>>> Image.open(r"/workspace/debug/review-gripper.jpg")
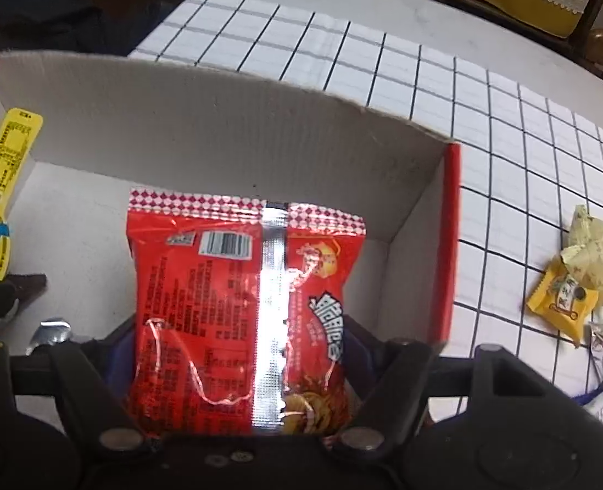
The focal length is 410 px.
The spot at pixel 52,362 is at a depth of 7.6 centimetres.
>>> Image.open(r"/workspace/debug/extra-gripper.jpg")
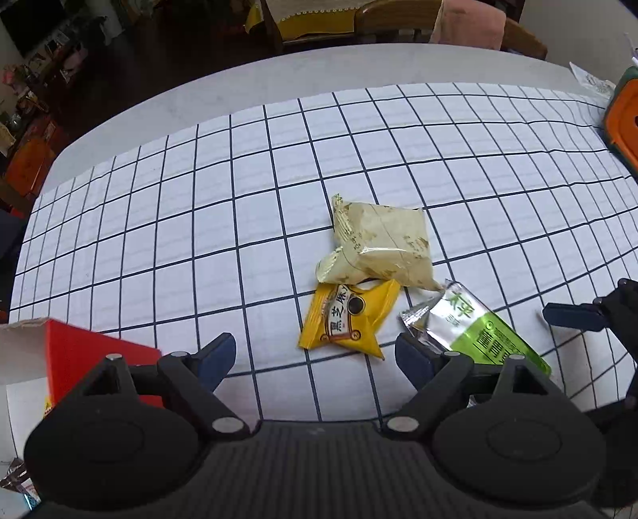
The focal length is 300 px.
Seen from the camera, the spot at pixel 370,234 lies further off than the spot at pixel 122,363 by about 8.9 centimetres.
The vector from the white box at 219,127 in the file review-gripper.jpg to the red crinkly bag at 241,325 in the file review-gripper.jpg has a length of 12.0 centimetres.
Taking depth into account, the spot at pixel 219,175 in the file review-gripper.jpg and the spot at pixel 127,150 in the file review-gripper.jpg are 6.2 centimetres apart.
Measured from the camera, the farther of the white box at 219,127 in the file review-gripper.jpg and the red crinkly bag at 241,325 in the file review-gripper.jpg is the white box.
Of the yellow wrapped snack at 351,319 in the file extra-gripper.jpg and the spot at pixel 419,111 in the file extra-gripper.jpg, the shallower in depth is the yellow wrapped snack at 351,319 in the file extra-gripper.jpg.
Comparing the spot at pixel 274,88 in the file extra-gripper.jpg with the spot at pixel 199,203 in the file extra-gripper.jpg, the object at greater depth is the spot at pixel 274,88 in the file extra-gripper.jpg.
